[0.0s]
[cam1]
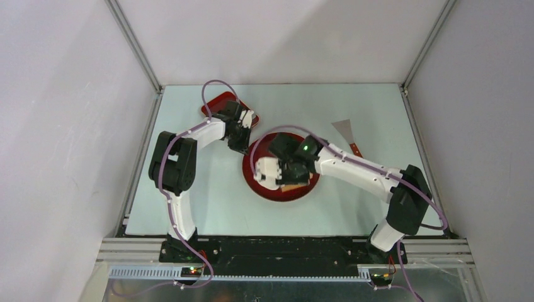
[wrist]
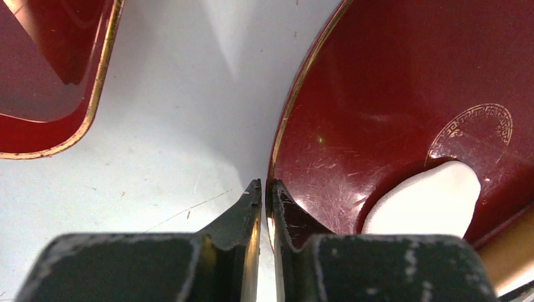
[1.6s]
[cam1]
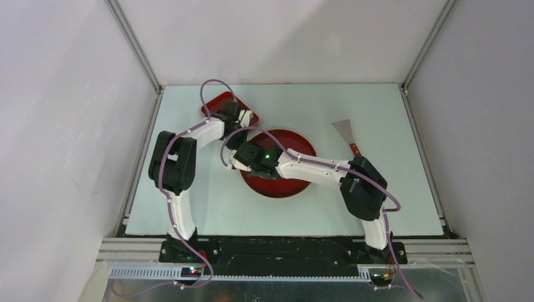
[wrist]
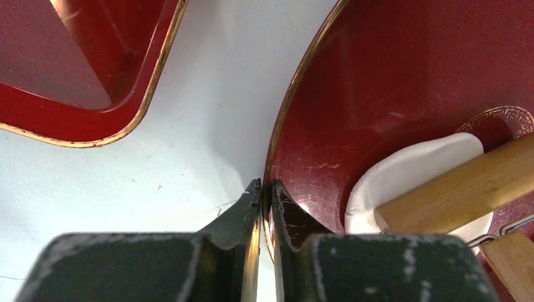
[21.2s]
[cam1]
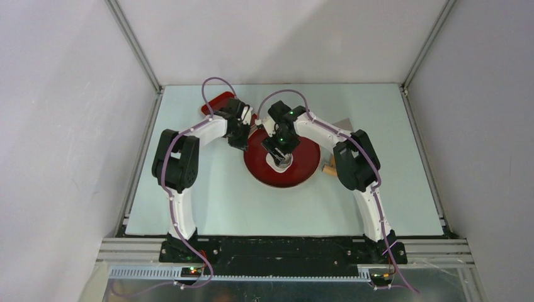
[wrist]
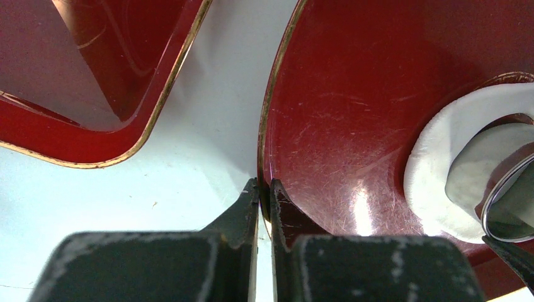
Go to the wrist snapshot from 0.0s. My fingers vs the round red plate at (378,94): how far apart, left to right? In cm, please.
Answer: Roughly 6.2 cm to the right for the round red plate at (378,94).
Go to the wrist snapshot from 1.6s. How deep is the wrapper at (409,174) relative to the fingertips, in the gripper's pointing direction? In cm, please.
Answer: It's 1.0 cm.
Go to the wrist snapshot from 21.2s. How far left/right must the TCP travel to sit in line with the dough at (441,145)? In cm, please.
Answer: Close to 10.5 cm to the right.
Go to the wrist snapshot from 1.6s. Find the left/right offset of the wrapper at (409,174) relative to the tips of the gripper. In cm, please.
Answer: 8.4 cm to the right, approximately.
